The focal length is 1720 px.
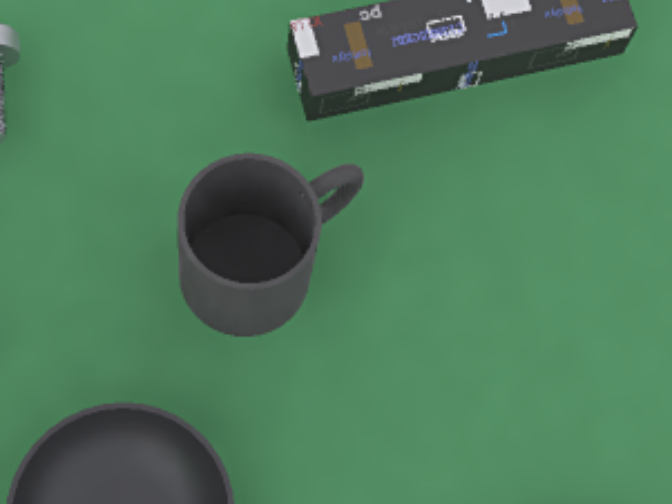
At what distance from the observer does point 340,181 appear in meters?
0.88

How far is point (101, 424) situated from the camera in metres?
0.89

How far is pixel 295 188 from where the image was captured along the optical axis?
876 millimetres

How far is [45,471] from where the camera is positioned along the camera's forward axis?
88.4cm

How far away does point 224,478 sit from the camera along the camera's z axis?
2.870 feet

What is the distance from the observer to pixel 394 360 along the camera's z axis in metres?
0.93

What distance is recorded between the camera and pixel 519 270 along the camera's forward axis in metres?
0.95
